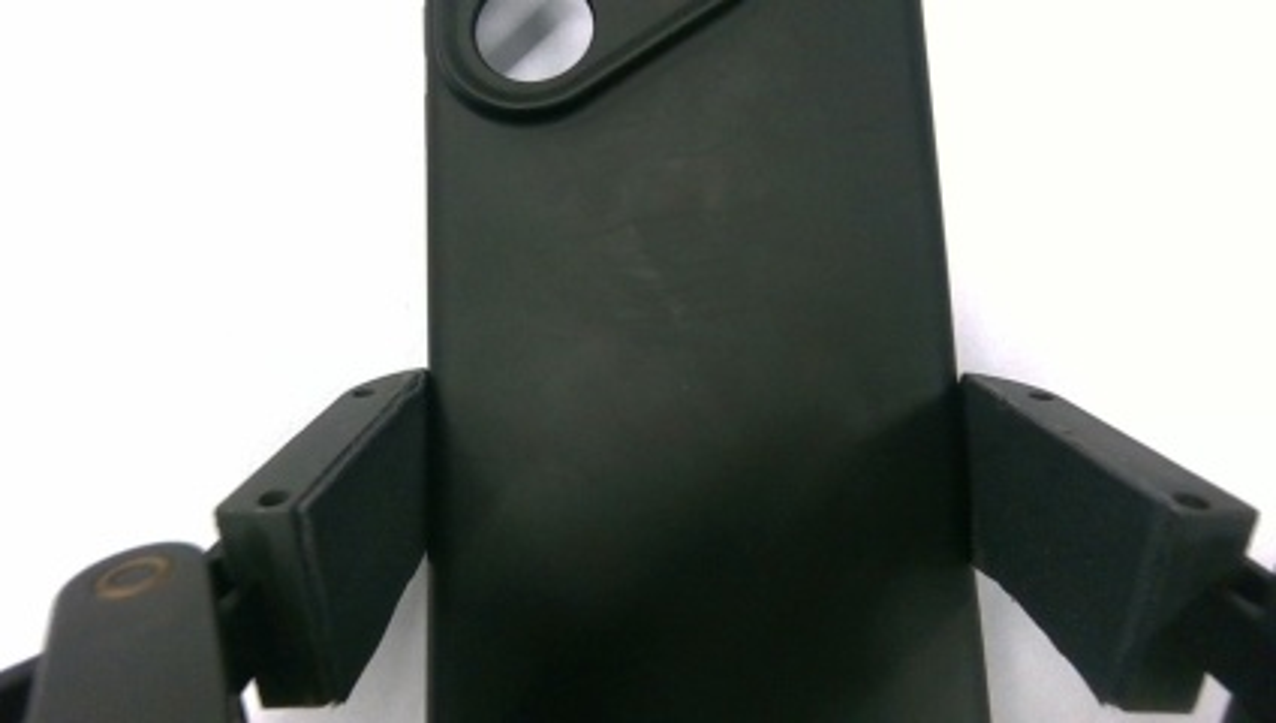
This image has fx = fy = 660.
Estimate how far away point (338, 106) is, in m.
0.119
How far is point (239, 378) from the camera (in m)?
0.113
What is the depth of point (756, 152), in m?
0.089
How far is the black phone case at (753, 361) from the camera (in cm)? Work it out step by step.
Real span ≈ 6.9 cm
Endpoints: (431, 361), (952, 361)
Span in the image = 952 - 431 = 521 px
Distance from the camera = focal length * real span / span in the image = 660 * 6.9 / 521 = 8.7 cm
